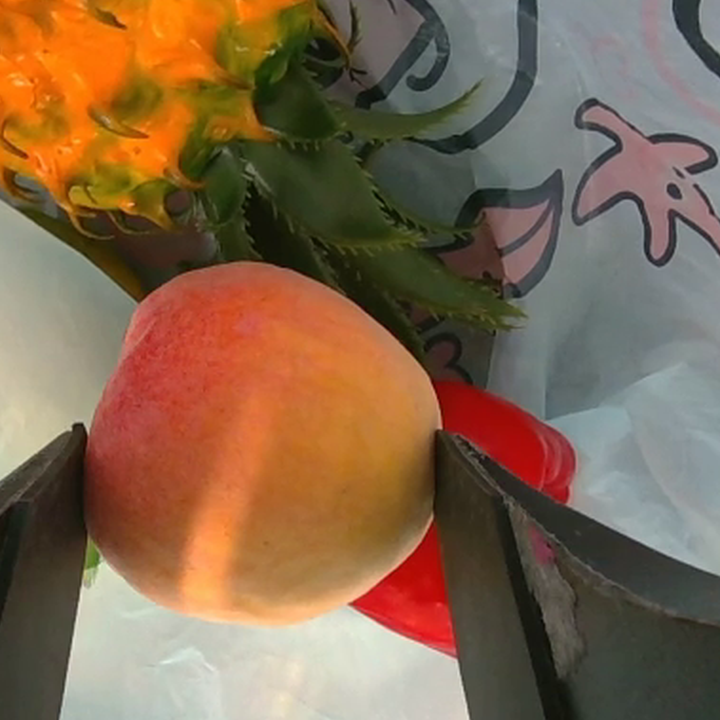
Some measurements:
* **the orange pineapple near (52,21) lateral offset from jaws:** 4 cm to the left
